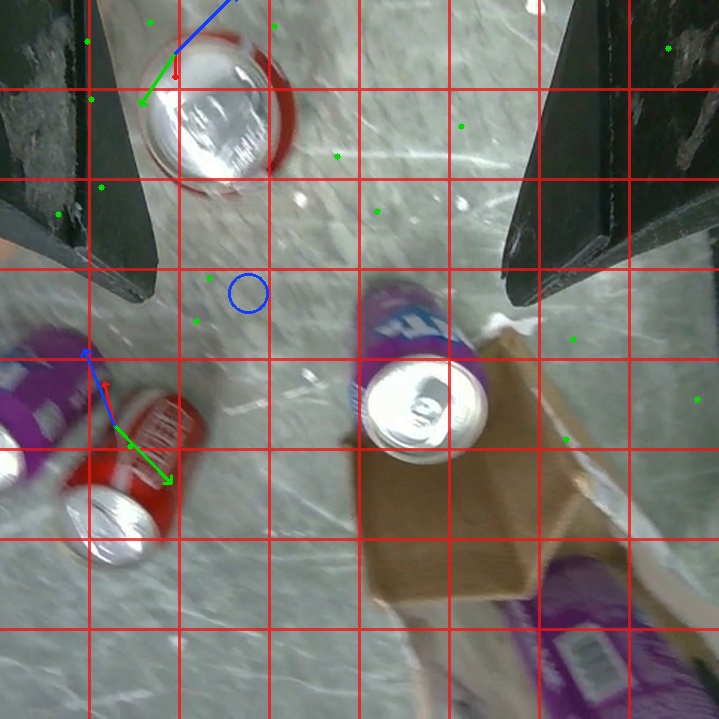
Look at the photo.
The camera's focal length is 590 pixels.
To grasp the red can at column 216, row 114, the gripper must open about 63 millimeters.
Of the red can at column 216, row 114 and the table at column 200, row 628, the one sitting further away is the table.
